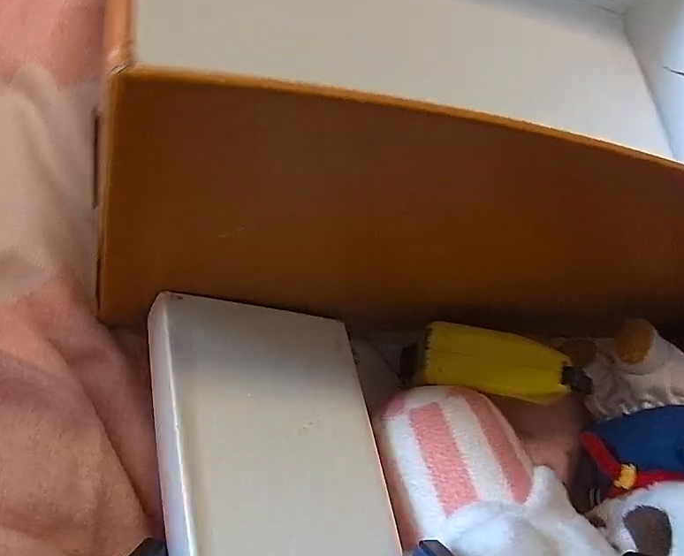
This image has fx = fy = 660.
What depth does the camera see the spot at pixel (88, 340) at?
173 millimeters.

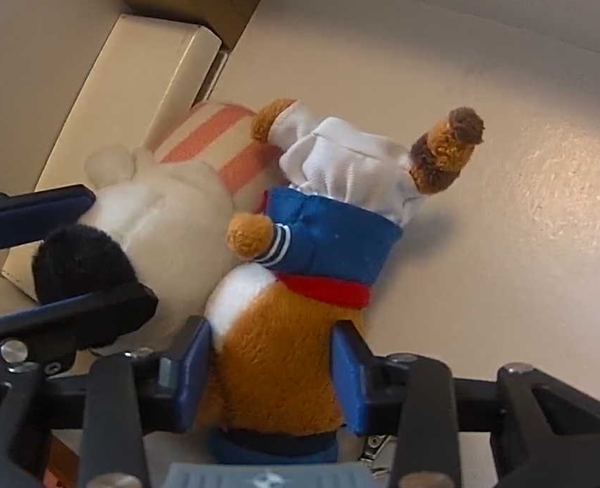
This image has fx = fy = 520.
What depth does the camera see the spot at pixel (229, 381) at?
135 millimeters.

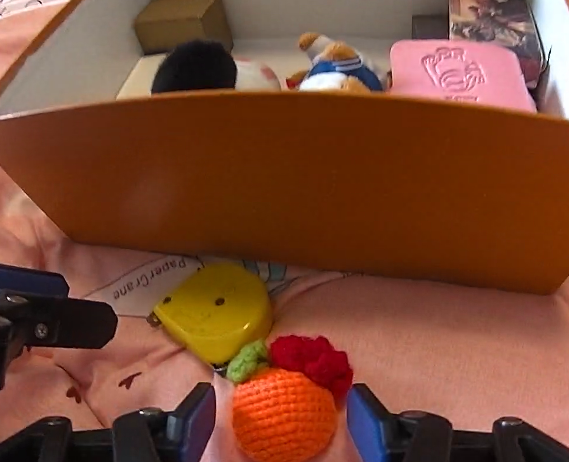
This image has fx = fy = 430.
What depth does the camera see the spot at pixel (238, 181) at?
181 millimeters.

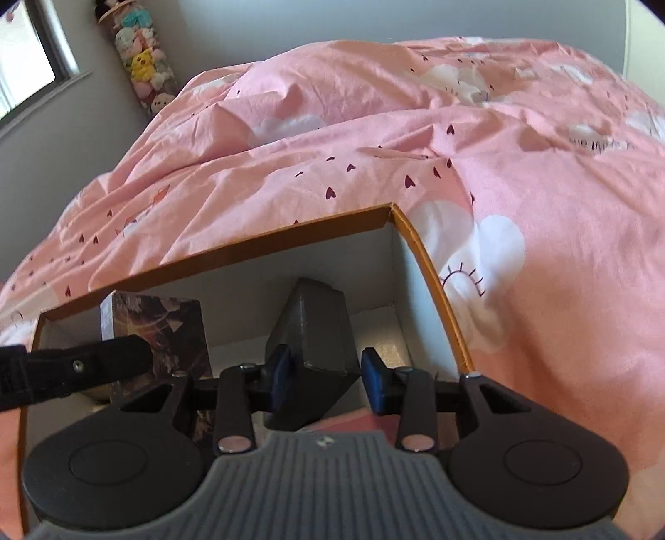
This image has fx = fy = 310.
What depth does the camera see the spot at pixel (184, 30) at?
1313 millimeters.

